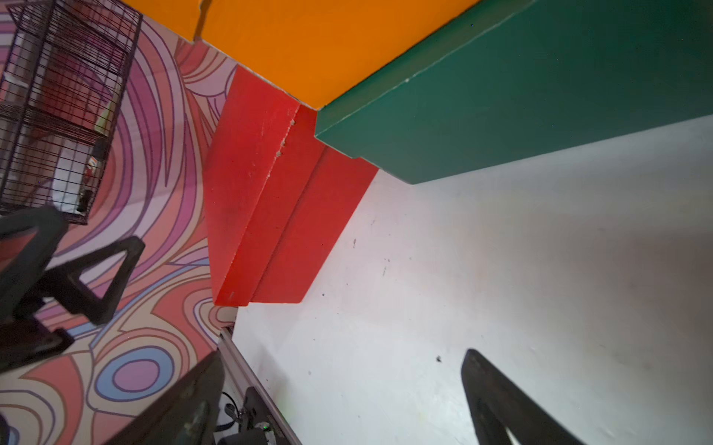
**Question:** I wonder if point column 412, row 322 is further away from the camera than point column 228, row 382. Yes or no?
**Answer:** no

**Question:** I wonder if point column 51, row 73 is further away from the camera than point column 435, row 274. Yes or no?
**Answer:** yes

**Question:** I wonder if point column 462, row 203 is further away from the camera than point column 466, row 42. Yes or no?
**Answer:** yes

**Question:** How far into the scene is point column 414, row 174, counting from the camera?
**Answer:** 0.225 meters

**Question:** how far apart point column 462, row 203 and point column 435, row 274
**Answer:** 0.062 meters

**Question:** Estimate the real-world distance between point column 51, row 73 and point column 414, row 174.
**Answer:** 0.566 meters

